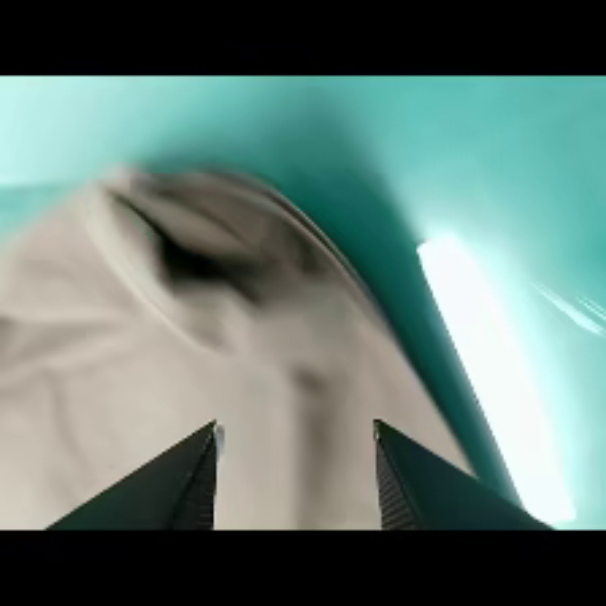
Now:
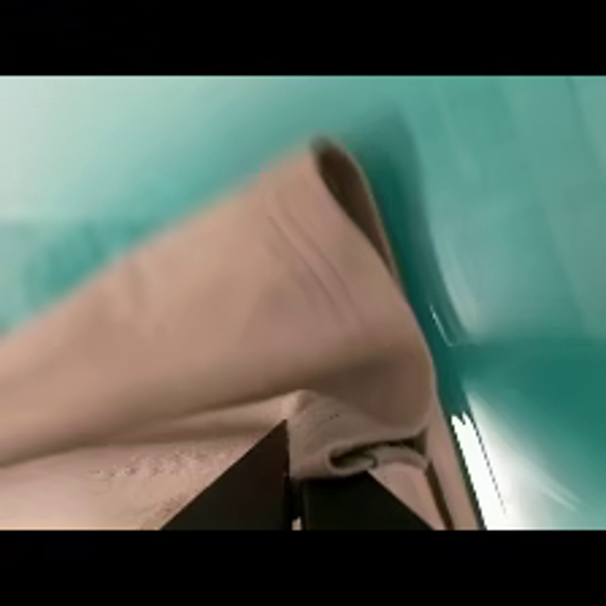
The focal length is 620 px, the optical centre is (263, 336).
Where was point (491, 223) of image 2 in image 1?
out of view
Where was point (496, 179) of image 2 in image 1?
out of view
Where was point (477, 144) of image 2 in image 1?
out of view
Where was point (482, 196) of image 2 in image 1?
out of view
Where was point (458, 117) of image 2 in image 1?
out of view
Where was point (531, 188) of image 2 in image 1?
out of view
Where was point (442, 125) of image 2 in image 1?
out of view
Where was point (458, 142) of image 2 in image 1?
out of view
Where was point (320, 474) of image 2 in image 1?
on the gripper
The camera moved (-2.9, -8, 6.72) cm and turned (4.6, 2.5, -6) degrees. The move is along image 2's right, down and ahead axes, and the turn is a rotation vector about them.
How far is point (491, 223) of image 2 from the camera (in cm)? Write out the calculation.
In image 1: out of view, so can't triangulate
Estimated depth ≈ 19.4 cm
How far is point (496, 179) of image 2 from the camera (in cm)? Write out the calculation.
In image 1: out of view, so can't triangulate
Estimated depth ≈ 19.1 cm
